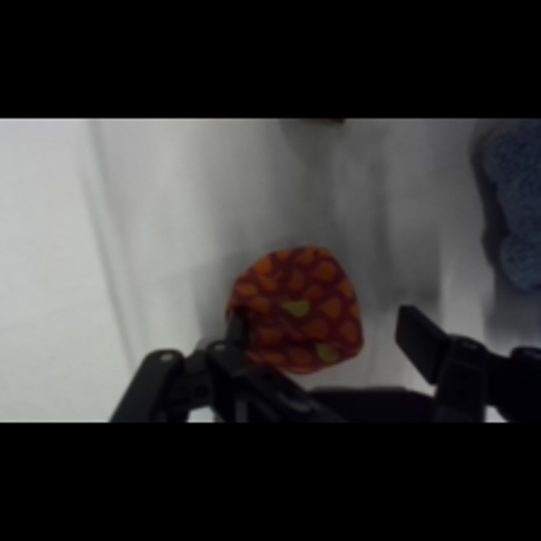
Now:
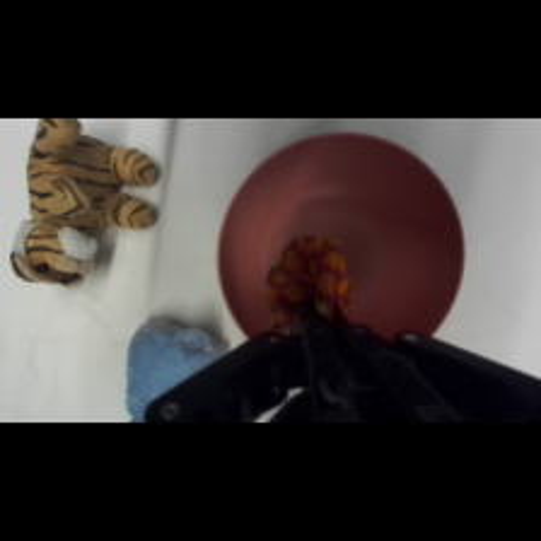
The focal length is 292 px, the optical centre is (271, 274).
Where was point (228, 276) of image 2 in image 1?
out of view
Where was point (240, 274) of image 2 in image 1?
out of view
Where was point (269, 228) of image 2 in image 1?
out of view
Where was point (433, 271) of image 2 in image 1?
out of view
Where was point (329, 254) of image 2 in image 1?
moved
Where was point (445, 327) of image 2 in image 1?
out of view
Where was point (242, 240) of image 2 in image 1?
out of view
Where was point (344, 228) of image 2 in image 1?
out of view
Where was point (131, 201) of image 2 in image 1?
out of view
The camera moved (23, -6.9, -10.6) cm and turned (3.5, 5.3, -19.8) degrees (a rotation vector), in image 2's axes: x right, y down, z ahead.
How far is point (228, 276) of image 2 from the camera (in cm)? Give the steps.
Match in image 1: out of view, so can't triangulate
Depth by eye ≈ 21.8 cm
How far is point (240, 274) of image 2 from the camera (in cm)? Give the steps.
Match in image 1: out of view, so can't triangulate
Depth by eye ≈ 23.1 cm
